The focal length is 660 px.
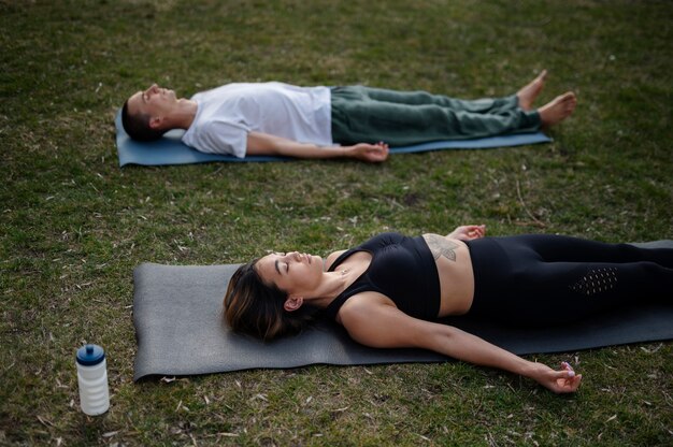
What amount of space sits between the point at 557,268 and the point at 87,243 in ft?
10.1

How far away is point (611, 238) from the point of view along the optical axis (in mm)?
5066

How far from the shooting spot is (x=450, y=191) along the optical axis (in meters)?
5.54

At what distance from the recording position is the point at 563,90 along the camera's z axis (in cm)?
743

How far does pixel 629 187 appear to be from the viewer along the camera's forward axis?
5672 millimetres

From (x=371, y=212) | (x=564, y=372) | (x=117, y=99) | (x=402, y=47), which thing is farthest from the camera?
(x=402, y=47)

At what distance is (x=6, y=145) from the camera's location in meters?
5.54

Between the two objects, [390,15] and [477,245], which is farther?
[390,15]

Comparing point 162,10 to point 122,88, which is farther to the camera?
point 162,10

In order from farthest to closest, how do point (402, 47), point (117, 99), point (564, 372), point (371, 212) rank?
point (402, 47) → point (117, 99) → point (371, 212) → point (564, 372)

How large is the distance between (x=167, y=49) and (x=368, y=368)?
5246 millimetres

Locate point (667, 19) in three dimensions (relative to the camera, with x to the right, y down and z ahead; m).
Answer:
(4.75, -2.93, 9.56)

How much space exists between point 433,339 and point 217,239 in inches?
73.2

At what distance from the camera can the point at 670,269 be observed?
13.7 feet

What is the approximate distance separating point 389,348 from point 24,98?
4.44m

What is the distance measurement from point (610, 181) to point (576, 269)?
7.01ft

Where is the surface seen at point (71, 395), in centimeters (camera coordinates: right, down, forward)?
(-135, 88, 338)

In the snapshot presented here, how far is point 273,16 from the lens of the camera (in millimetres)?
8859

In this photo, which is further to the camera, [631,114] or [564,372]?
[631,114]

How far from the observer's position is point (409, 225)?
5105 mm

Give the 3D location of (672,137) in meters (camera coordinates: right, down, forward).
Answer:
(3.27, -0.84, 6.47)

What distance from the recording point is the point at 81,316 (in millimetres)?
3938

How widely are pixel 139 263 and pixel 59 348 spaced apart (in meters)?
0.90
